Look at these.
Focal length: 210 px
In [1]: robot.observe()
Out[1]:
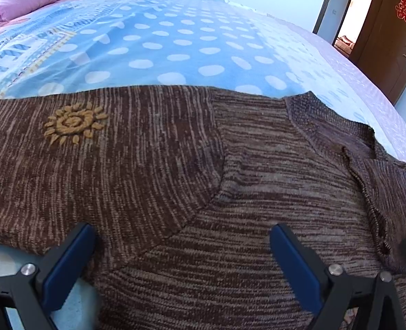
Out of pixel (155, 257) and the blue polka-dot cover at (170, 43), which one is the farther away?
That's the blue polka-dot cover at (170, 43).
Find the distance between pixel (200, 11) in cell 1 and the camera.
Pixel (200, 11) in cell 1 sits about 510 mm away.
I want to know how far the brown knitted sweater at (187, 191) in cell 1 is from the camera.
Estimated at 127 mm.
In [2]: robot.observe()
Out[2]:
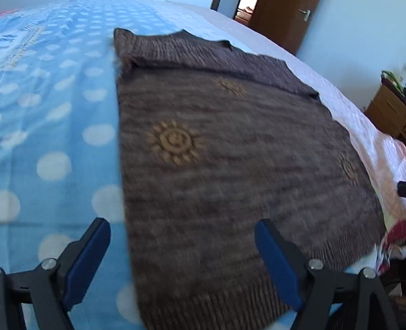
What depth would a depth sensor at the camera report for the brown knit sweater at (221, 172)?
Its depth is about 186 mm.
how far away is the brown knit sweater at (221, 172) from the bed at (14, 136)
Estimated: 201 mm.
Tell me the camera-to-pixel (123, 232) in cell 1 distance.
Somewhere near 103 mm.
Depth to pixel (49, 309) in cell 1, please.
That's 47 mm.
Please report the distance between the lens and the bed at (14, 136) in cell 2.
The depth is 139 mm.
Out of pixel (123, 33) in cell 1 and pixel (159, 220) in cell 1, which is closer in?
Pixel (159, 220) in cell 1, by the look of it.
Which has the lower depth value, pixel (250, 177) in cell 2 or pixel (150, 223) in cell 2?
The closer one is pixel (150, 223) in cell 2.
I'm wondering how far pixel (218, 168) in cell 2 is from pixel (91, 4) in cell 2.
roughly 939 mm
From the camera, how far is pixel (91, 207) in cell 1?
107 mm or so.
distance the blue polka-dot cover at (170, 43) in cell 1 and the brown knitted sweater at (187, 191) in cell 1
265 mm
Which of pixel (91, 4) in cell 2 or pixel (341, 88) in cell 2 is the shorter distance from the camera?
Pixel (91, 4) in cell 2 is nearer.
